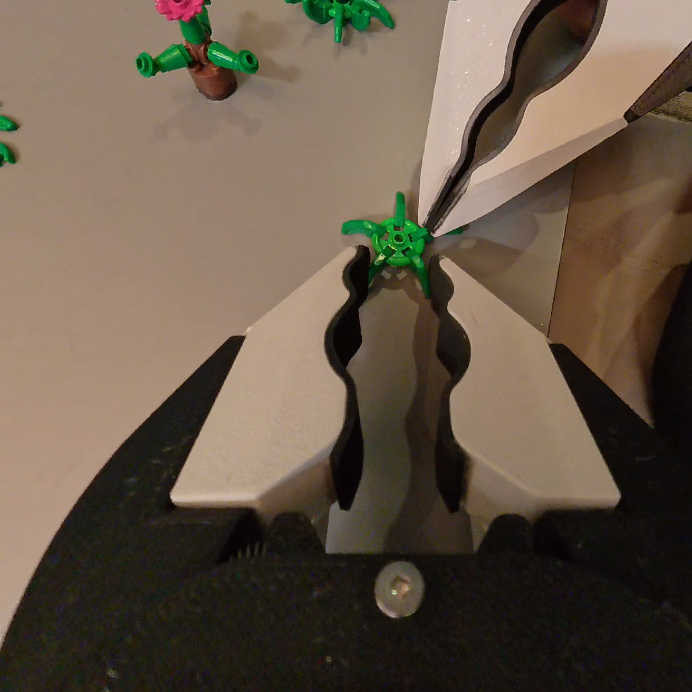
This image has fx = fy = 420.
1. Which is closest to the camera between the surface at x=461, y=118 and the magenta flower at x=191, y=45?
Should be the surface at x=461, y=118.
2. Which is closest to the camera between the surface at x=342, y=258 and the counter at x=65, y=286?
Should be the surface at x=342, y=258.
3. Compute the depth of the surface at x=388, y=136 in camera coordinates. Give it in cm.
Roughly 16.4 cm.
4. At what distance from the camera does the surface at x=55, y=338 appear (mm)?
Looks like 160 mm.
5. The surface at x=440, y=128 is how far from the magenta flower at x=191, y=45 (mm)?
Looks like 97 mm.
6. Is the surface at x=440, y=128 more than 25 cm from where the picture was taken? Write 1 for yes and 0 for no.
0
